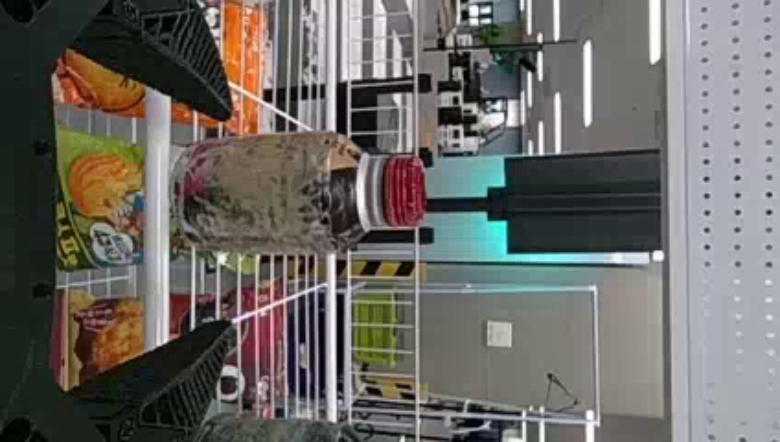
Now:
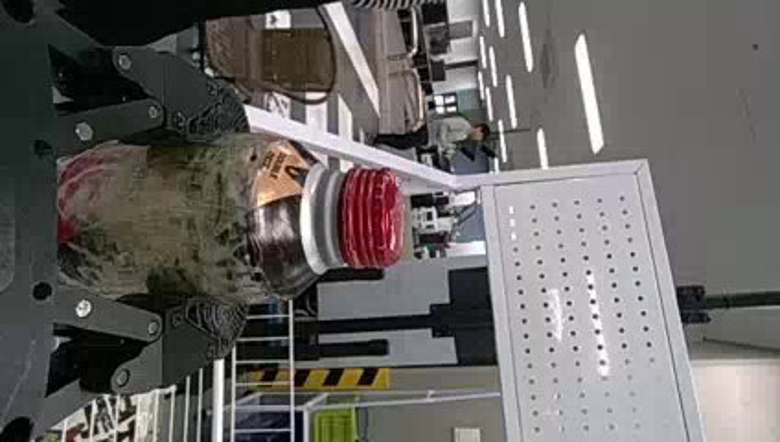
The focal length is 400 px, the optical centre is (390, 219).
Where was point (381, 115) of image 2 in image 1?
[414, 18]
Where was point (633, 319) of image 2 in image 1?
out of view
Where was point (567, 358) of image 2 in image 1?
[752, 151]
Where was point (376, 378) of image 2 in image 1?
[413, 270]
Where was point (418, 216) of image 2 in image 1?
[445, 133]
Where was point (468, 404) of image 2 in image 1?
[502, 300]
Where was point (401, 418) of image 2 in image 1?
[435, 310]
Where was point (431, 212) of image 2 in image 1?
[458, 130]
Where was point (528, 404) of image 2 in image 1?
[697, 201]
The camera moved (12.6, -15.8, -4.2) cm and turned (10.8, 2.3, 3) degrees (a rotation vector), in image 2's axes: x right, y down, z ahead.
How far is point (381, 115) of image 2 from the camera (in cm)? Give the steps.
Same point in image 1: (414, 18)
Lens distortion: small
Corrected for the turn = (414, 18) rotated by (-10.8, -2.3, -3) degrees = (389, 105)
Disparity in y = 105 - 115 = -10 px
Pixels from centre = 105 - 219 = -114 px
Depth = (focal length * move down - pixels from centre * move ahead) / disparity = (400 * (-15.8) - (-114) * (-4.2)) / (-10) = (-6320 - 478.8) / (-10) = -6798.8 / (-10) = 679.9 cm
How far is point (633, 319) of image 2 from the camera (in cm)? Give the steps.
Same point in image 1: out of view, so can't triangulate
Depth: about 42.2 cm
